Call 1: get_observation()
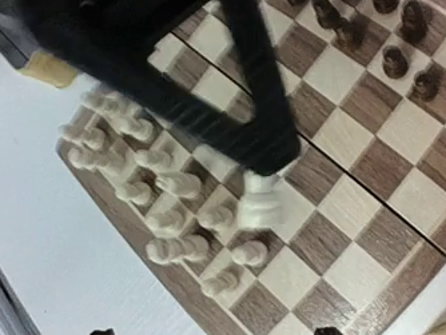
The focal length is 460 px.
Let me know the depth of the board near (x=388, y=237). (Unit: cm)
About 25.9 cm
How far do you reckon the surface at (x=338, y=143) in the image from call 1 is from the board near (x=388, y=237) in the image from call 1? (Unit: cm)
About 6.6 cm
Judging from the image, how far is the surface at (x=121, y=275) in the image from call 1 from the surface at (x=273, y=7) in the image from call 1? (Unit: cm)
About 24.2 cm
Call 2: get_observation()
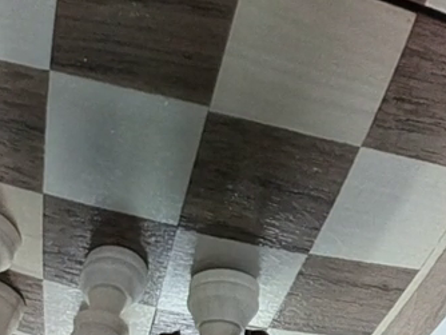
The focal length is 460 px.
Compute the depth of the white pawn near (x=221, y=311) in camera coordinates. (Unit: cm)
About 10.0 cm
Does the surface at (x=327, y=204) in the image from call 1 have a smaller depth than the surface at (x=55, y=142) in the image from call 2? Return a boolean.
False
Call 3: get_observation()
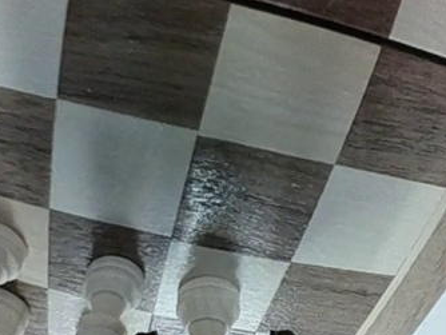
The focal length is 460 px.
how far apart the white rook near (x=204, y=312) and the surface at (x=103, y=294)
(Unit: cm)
About 2.5 cm
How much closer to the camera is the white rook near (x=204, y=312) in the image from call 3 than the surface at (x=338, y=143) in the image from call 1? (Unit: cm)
16.9 cm
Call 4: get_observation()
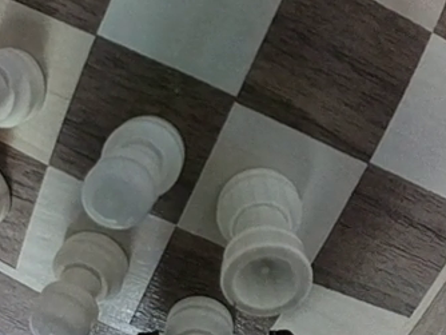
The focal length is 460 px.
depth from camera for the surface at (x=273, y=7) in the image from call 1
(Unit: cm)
About 30.8 cm
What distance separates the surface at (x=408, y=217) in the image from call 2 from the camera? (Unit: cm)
About 9.8 cm
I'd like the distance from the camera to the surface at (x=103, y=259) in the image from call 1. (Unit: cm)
About 37.8 cm
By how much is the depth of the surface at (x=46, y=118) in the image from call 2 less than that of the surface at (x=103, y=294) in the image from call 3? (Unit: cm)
2.2 cm
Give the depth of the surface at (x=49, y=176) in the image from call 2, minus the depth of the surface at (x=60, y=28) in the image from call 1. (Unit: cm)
-2.3 cm
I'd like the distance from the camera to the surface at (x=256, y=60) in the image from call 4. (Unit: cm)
About 8.7 cm
